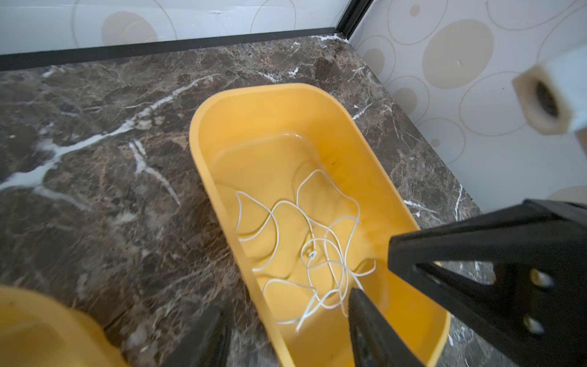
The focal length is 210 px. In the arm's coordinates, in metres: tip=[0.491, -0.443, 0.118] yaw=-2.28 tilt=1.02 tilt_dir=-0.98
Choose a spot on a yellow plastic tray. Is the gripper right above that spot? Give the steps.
Yellow plastic tray: pixel (267, 133)
Spot straight below the gripper: (268, 302)
Gap right in the image: about 0.007 m
Gap up in the image: about 0.159 m
Image right, in the arm's axes = (cos(yaw), sin(yaw)) = (cos(-2.28), sin(-2.28)) = (-0.651, -0.759)
Image up, in the arm's axes = (-sin(yaw), cos(yaw)) = (0.759, -0.651)
Move = gap right * image right + gap up * image up = 0.007 * (-0.651, -0.759) + 0.159 * (0.759, -0.651) = (0.116, -0.109) m
New position = tip + move = (0.491, -0.443) + (0.116, -0.109) = (0.607, -0.552) m
Length of the move = sqrt(0.116^2 + (-0.109)^2) = 0.159 m
Lined up (within 0.02 m)? 0.159 >= 0.02, so no
